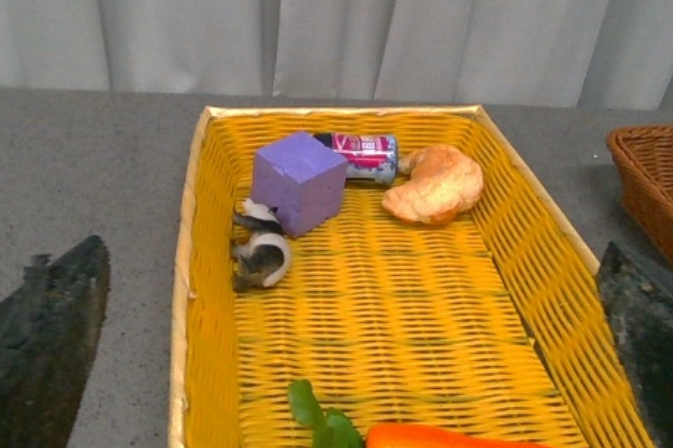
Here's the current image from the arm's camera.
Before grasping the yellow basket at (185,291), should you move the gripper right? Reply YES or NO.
NO
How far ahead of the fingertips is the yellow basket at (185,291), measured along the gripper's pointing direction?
Roughly 19.1 centimetres ahead of the tips.
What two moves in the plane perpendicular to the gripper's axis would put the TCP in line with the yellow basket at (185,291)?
Shift 7.7 centimetres left and 18.9 centimetres down.
